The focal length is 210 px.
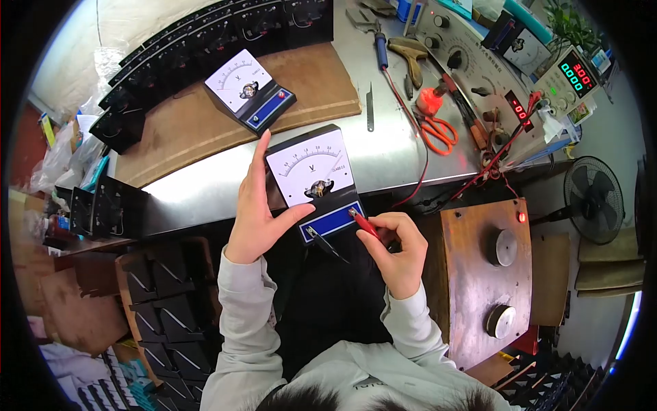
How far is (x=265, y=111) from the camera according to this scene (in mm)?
310

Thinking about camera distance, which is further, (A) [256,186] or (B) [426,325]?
(B) [426,325]

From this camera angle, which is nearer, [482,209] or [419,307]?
[419,307]

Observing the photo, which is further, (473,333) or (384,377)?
(473,333)

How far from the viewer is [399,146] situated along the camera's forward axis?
0.33m

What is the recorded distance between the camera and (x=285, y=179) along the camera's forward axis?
247 millimetres

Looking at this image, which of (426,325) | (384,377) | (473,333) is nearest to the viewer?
(384,377)

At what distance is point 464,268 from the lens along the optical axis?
1.324ft

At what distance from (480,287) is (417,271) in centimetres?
31.2

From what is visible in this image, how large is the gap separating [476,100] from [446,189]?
10.31 inches

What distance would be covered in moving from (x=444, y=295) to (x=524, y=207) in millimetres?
397

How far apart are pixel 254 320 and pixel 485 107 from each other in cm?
57.0

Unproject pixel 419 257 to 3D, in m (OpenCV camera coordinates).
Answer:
(0.112, 0.062, 0.246)

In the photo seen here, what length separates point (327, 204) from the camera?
0.917 ft

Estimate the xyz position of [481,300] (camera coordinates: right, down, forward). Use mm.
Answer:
(376, 230, 390)

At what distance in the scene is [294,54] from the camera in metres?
0.37

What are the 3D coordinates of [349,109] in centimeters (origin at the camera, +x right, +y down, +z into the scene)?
(3.2, -16.9, 33.3)

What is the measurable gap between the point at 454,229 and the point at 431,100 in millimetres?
282

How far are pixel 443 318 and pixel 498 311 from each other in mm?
172

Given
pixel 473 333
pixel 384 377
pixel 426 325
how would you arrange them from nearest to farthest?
pixel 384 377
pixel 426 325
pixel 473 333

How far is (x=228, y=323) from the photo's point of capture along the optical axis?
254 mm

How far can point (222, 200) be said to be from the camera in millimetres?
300

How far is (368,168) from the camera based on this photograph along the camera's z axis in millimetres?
318
